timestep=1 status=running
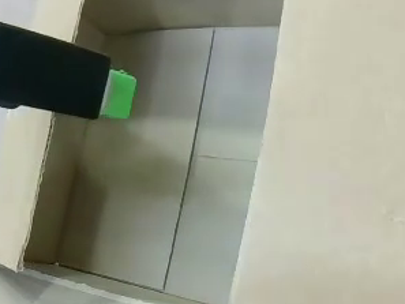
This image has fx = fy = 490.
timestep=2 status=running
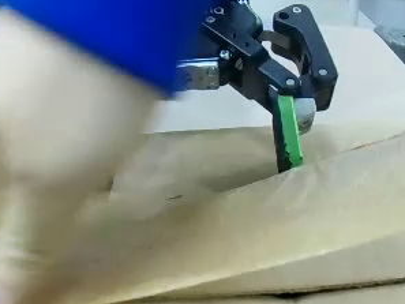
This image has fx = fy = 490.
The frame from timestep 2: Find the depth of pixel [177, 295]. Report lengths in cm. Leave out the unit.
18.3
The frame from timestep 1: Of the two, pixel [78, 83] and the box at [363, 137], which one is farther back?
box at [363, 137]
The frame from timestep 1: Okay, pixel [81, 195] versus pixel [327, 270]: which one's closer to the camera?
pixel [327, 270]
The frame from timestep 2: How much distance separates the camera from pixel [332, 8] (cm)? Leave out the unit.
384.1
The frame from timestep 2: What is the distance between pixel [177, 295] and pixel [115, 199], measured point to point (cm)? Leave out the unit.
6.5
